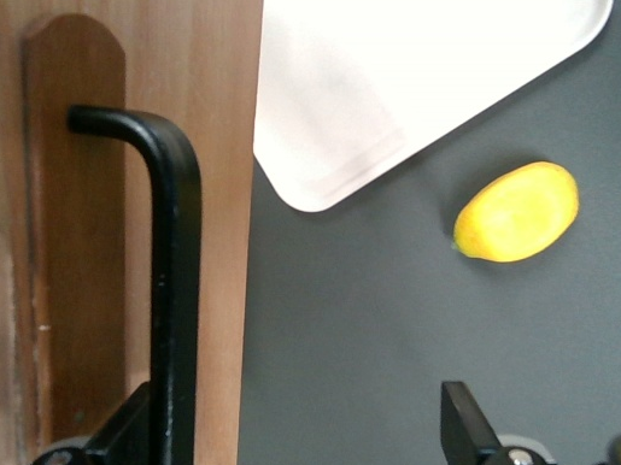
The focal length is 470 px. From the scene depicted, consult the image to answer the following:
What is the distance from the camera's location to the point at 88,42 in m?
0.13

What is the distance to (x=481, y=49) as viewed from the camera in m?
0.31

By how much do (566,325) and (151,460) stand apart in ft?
1.00

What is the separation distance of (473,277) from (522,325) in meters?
0.05

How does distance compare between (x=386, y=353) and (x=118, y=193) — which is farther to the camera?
(x=386, y=353)

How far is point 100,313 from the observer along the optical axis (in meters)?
0.14

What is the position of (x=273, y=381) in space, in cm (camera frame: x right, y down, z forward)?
(-3.4, 13.7, 42.8)

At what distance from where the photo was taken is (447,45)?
0.32 metres

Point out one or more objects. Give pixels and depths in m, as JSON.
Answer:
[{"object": "thin black bar handle", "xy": [175, 302], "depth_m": 0.113}]

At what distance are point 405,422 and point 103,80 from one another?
35.3cm

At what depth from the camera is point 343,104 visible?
35.3 cm

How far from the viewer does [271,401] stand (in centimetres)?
43.3

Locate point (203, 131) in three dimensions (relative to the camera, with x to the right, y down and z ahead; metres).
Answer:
(-0.040, -0.038, 0.177)

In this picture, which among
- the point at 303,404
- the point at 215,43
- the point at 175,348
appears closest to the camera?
the point at 175,348

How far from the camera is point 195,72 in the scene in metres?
0.17

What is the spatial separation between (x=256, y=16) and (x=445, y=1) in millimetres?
176

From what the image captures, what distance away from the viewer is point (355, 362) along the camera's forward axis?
1.293 ft

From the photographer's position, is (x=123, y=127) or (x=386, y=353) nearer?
(x=123, y=127)
